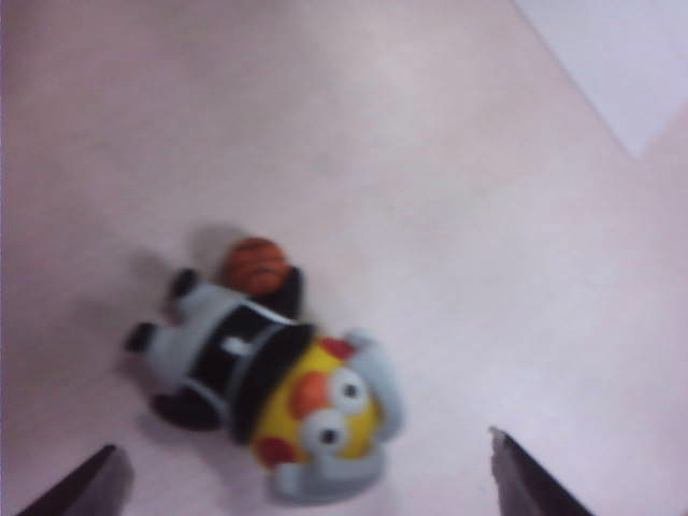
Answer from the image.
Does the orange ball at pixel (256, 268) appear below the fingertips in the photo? No.
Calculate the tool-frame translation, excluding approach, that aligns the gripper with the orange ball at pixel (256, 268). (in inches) Left 0.5 inches, up 0.9 inches.
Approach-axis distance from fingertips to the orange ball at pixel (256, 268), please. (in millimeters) 33 millimeters.
